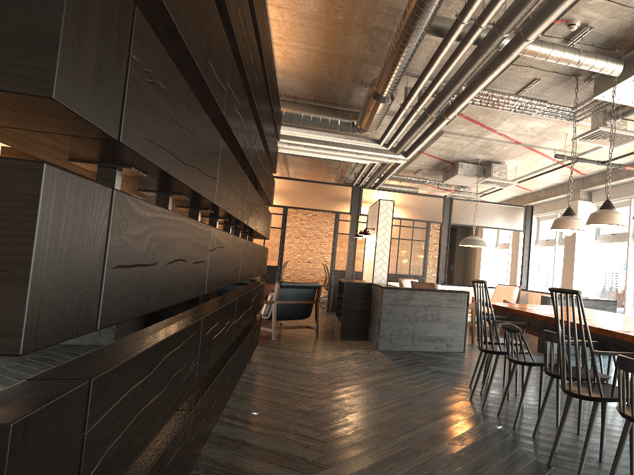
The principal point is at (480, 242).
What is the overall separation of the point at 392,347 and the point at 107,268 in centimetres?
582

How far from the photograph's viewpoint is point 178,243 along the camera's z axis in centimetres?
163

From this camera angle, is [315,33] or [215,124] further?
[315,33]

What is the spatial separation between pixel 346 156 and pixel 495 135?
2294mm

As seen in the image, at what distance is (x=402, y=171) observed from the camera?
10.7 metres

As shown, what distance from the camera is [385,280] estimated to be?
7.86 metres

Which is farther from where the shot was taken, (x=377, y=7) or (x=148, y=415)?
(x=377, y=7)

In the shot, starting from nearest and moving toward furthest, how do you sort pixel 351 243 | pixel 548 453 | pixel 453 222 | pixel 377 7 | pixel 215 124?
pixel 215 124, pixel 548 453, pixel 377 7, pixel 351 243, pixel 453 222

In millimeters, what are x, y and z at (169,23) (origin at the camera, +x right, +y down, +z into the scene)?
(-828, -582, 1368)

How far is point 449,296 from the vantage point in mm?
6977

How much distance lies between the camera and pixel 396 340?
6.72 metres

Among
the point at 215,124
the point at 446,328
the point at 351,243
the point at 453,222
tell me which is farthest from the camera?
the point at 453,222

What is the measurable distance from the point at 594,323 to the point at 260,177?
112 inches

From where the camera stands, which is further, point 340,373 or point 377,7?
point 340,373

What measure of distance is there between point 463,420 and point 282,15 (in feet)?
11.7

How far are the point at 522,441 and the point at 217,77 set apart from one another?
272 centimetres

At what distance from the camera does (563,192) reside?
1092cm

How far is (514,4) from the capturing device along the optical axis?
3175 millimetres

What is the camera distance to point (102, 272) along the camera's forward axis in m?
1.04

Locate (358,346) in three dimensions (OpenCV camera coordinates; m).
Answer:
(-1.63, 1.39, 6.91)

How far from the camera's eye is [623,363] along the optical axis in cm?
245

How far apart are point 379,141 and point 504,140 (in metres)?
1.92

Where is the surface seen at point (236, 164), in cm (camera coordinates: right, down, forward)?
(-129, -41, 271)
